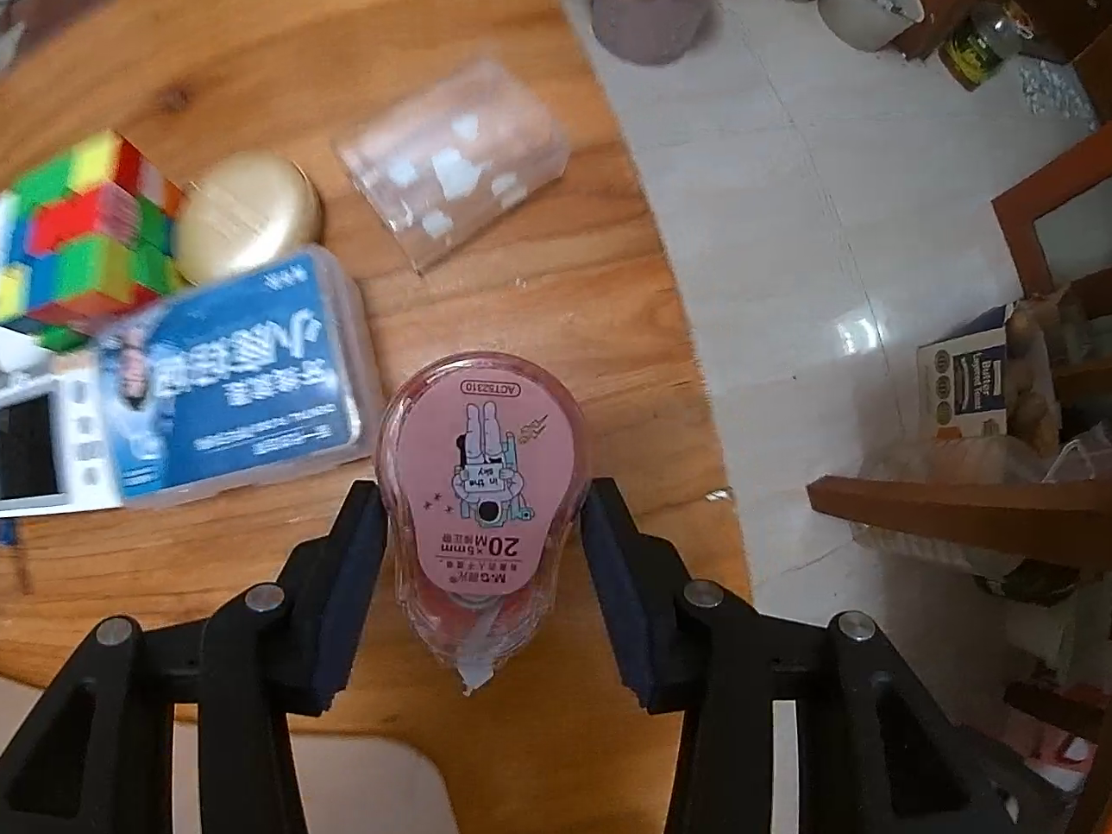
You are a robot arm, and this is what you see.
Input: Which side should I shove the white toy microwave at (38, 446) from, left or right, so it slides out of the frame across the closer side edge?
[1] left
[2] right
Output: 2
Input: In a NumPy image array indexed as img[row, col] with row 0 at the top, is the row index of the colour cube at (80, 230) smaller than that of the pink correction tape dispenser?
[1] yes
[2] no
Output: 1
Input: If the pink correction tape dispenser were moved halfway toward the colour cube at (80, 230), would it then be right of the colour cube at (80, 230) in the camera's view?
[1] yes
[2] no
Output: 1
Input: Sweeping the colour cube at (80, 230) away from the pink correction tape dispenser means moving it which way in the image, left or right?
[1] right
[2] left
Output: 2
